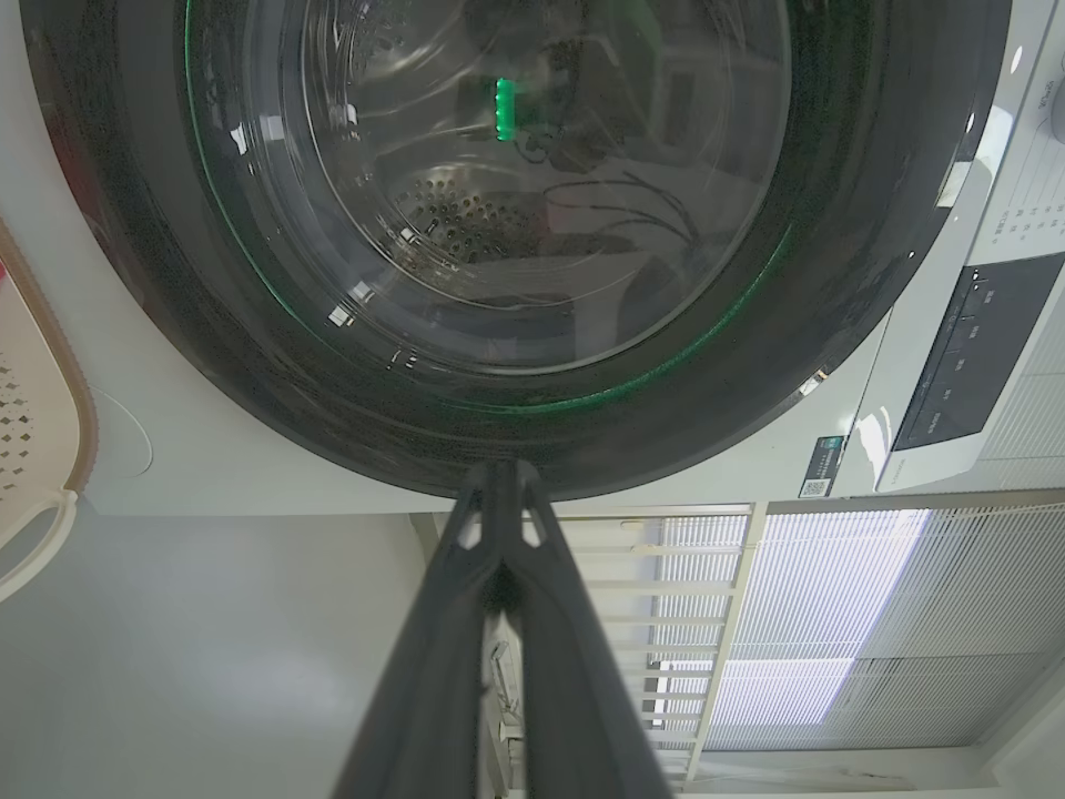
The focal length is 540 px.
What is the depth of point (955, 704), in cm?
250.2
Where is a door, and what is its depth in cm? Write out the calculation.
Location: (145, 244)
Edge pixels: (104, 250), (924, 250)
Span in the image = 924 - 104 = 820 px
Actual span ~ 48.2 cm
Distance = focal length * actual span / span in the image = 540 * 48.2 / 820 = 31.7 cm
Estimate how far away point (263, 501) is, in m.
0.511
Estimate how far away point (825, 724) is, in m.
2.652
